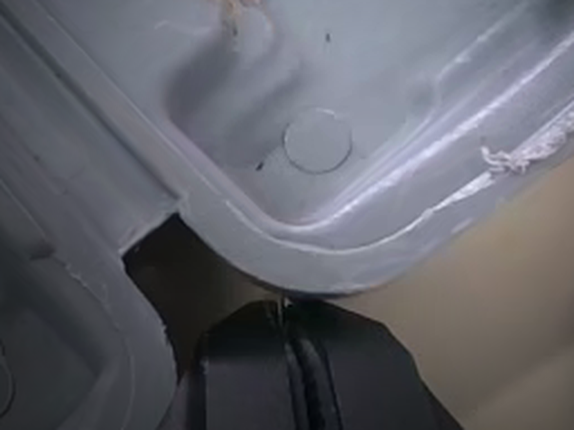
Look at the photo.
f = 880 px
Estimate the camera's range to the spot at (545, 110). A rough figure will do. approximately 97 millimetres
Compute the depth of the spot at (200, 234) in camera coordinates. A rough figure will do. approximately 89 millimetres
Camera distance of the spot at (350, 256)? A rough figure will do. approximately 88 millimetres
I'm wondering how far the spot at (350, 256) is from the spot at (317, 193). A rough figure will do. approximately 15 millimetres
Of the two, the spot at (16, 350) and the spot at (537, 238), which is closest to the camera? the spot at (16, 350)
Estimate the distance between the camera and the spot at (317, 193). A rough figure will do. approximately 102 millimetres
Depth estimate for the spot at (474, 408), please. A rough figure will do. approximately 110 millimetres
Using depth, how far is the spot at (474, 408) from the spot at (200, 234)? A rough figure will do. approximately 43 millimetres
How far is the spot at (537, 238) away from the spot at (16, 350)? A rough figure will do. approximately 67 millimetres
